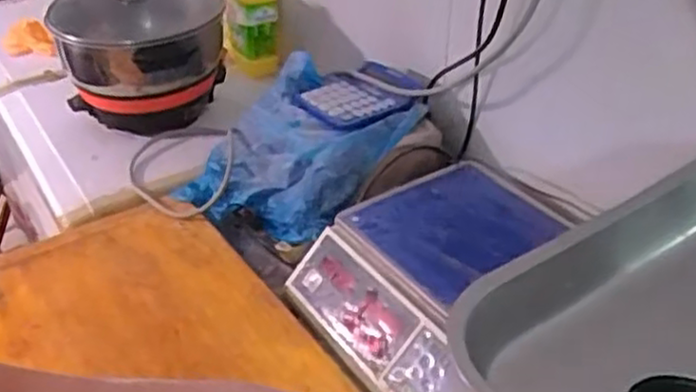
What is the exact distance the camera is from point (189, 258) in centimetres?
97.7

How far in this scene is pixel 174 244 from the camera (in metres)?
1.00

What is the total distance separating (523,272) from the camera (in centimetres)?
38.1

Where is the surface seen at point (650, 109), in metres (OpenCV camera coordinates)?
(0.368, -0.103, 0.951)

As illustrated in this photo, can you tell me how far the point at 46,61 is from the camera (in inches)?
58.35

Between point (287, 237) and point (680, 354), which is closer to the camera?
point (680, 354)

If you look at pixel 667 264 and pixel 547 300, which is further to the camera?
pixel 667 264

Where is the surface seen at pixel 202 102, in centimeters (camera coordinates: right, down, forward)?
(-25.4, -15.8, 125.2)

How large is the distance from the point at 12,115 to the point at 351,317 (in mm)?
856

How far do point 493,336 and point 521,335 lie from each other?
2.2cm

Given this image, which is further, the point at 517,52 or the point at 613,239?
the point at 517,52

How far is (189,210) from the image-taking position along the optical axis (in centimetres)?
105.2

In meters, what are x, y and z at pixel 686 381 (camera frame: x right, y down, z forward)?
(0.166, 0.093, 0.377)

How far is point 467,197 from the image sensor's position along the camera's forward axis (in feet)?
3.17

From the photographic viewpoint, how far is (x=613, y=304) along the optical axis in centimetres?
41.7

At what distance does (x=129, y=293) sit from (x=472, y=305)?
2.128 ft

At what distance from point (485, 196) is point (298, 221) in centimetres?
24.3

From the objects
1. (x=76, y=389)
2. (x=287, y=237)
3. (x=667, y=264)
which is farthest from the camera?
(x=287, y=237)

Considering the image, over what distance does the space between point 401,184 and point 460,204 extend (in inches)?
3.53

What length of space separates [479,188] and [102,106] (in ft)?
2.12

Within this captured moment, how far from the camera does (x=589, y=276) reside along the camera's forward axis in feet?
1.35

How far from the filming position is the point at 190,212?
3.449 ft

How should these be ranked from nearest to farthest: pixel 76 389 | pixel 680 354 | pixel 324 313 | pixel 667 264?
pixel 76 389 → pixel 680 354 → pixel 667 264 → pixel 324 313
